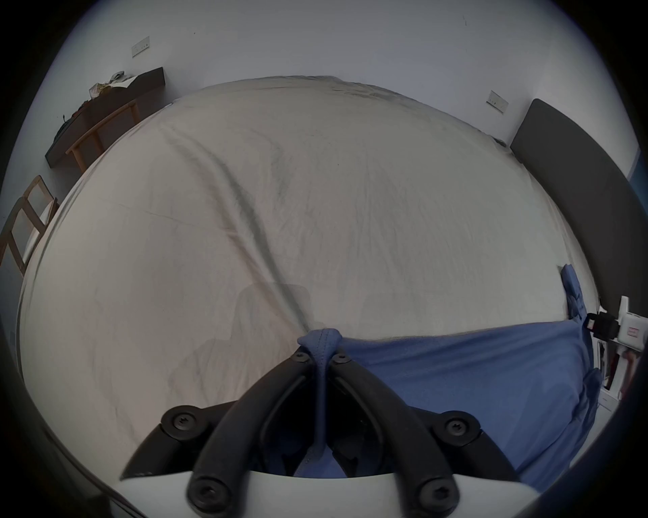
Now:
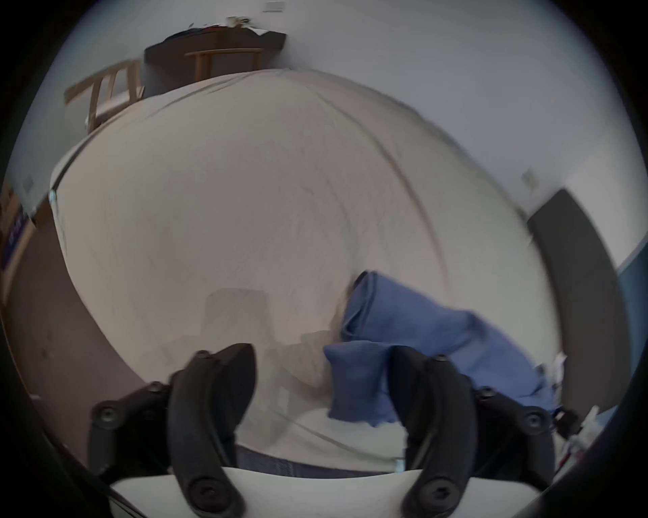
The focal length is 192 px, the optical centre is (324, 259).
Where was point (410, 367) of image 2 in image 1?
on the gripper
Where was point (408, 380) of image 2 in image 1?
on the gripper
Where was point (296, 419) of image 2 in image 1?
out of view
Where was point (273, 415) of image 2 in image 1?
out of view
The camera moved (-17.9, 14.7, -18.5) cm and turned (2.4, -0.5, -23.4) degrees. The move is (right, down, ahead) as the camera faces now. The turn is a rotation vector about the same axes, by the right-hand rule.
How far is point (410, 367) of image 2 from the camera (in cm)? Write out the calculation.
In image 1: it moves with the camera, so can't triangulate
Depth by eye ≈ 7.5 cm
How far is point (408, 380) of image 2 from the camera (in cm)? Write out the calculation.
In image 1: it moves with the camera, so can't triangulate
Depth by eye ≈ 7.2 cm
